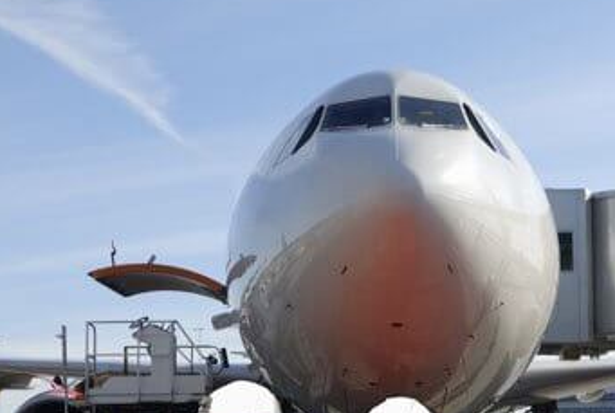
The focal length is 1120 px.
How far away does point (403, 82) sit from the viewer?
21.6ft

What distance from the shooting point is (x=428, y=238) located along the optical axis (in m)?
5.25

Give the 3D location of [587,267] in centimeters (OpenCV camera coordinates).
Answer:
(391, 85, 1557)

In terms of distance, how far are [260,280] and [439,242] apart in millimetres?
1384

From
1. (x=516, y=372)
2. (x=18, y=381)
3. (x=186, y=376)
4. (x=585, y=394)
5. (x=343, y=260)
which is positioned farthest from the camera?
(x=18, y=381)

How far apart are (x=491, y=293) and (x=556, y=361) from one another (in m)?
9.76

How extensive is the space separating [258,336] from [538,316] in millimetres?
1612

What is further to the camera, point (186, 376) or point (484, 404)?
point (186, 376)

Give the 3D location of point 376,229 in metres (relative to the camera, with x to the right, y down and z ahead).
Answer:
(0.32, 0.11, 5.30)

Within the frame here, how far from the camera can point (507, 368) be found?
248 inches

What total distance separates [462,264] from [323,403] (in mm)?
1335

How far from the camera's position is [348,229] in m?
5.41

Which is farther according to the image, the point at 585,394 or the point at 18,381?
the point at 18,381

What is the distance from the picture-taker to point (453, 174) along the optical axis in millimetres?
5615

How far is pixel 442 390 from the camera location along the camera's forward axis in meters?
5.83

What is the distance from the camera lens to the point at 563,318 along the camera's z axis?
15.1m

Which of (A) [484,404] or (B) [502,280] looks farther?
(A) [484,404]

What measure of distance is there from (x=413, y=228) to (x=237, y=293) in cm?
232

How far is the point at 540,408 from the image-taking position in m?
16.8

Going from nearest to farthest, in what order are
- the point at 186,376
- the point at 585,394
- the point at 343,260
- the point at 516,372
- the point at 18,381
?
the point at 343,260 < the point at 516,372 < the point at 186,376 < the point at 585,394 < the point at 18,381

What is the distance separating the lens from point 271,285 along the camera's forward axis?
6142 millimetres

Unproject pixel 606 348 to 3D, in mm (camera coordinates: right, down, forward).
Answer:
(4363, 2069, 16106)

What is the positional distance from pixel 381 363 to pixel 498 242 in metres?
0.85
